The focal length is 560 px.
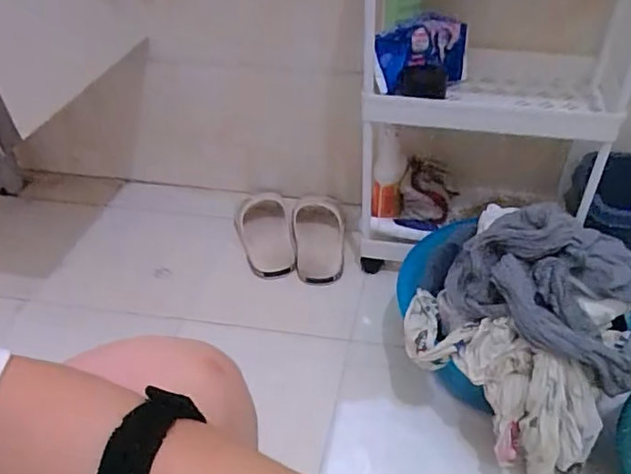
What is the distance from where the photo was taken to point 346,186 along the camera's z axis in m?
1.192

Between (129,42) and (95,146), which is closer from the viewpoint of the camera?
(129,42)

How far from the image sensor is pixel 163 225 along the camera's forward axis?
4.374ft

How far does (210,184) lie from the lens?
1.292 metres

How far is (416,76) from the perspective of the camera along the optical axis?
926 millimetres

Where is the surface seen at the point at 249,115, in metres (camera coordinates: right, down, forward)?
(-0.129, -0.240, 1.181)

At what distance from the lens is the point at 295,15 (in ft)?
3.174

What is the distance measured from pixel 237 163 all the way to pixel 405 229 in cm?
43.2

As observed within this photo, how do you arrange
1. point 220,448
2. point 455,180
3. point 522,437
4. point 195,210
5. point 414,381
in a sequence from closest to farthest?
point 220,448, point 522,437, point 414,381, point 455,180, point 195,210

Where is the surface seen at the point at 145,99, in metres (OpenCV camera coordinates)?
(-0.347, -0.277, 1.227)

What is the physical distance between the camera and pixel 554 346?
2.063ft

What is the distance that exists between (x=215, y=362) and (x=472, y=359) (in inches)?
16.53

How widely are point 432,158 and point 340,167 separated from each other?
0.198 meters

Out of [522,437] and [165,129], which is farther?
[165,129]

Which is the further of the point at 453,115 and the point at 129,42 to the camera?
the point at 129,42

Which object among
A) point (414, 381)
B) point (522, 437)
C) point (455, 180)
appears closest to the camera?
point (522, 437)

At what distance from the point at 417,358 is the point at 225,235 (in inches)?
28.05

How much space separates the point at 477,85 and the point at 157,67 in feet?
2.039

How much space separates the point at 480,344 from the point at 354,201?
0.594 metres

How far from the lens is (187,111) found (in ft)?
3.994

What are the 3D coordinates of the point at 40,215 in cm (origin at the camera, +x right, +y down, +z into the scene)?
(-62.7, -4.3, 134.8)

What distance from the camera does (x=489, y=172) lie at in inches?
41.28

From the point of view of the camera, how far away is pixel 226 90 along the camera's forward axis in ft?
3.811
